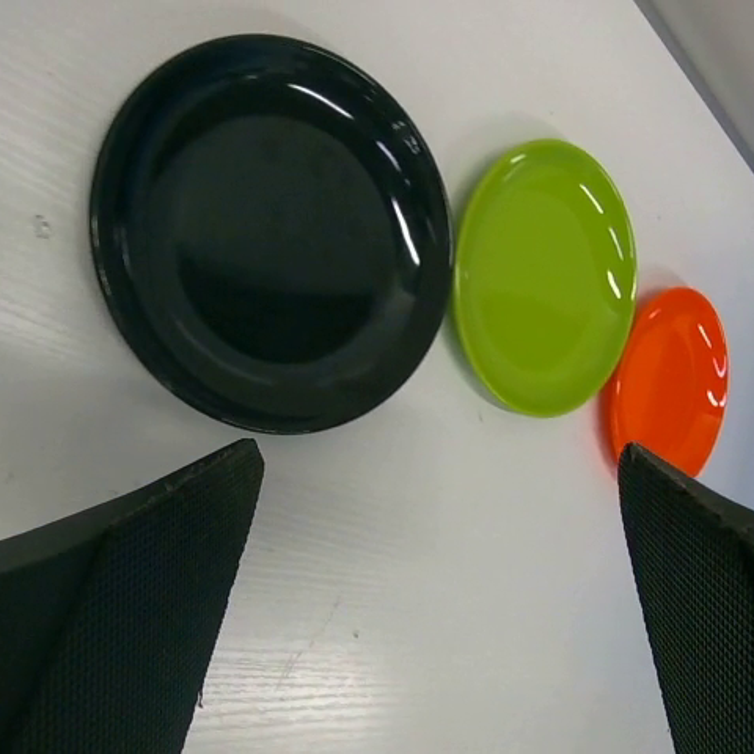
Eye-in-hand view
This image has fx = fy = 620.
Which way, left or right, should you tell someone standing behind the camera and facing the same way to turn so the orange plate at pixel (665, 396) is straight ahead? Return JSON.
Answer: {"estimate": "right"}
If you swept your gaze across the photo from one side edge to the other, which edge, left or right, should you start from to reach the lime green plate at pixel (545, 250) as late as possible? Return JSON.
Answer: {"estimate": "left"}
